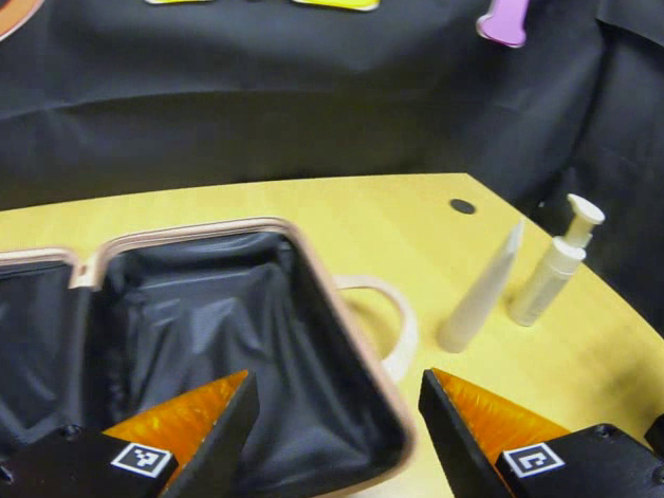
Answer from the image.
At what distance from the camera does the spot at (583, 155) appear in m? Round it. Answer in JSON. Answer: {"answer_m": 0.70}
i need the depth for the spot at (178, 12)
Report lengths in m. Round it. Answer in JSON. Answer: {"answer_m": 0.29}
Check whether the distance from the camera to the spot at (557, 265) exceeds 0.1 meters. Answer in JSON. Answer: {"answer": true}
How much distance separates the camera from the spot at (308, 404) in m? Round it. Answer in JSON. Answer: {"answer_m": 0.24}
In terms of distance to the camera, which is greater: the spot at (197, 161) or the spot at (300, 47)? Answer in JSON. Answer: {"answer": "spot at (197, 161)"}
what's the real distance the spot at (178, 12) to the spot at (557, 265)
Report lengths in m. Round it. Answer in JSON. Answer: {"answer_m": 0.58}
